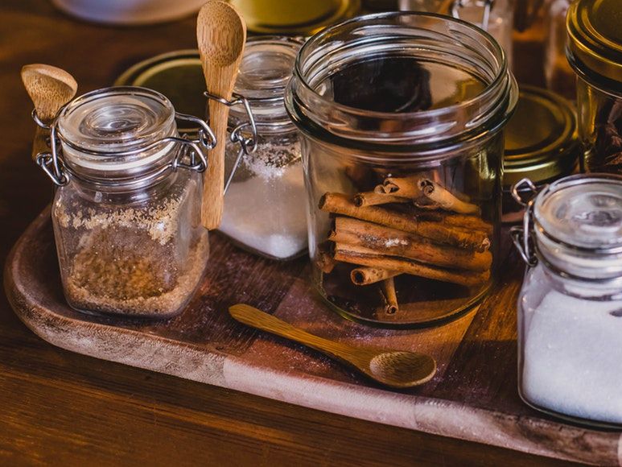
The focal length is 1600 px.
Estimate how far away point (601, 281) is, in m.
0.571
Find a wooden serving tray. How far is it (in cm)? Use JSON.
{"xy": [474, 337], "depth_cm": 63.9}
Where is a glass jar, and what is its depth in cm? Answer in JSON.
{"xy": [401, 164], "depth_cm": 61.7}
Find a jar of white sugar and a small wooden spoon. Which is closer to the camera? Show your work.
Jar of white sugar: pixel (598, 298), depth ≈ 57.7 cm
Small wooden spoon: pixel (220, 82), depth ≈ 64.1 cm
Comparison: 57.7 < 64.1
Closer to the camera: jar of white sugar
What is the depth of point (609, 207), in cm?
58.2
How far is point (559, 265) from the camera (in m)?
0.572
